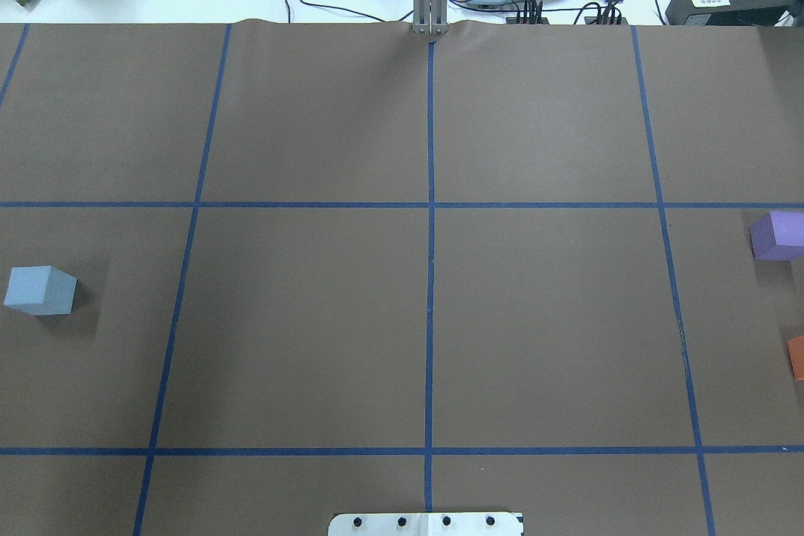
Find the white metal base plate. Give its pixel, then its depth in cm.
(430, 524), 70.5 cm
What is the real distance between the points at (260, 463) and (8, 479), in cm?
35.4
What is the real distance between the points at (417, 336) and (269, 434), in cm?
26.2
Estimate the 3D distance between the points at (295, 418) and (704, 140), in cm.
85.9
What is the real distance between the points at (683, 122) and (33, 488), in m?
1.211
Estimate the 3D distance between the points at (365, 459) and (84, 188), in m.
0.676
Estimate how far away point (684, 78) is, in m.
1.001
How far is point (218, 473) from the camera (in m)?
0.743
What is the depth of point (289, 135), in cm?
94.5
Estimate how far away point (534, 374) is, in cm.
79.7
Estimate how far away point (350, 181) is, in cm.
92.2
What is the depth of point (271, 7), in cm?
119.8
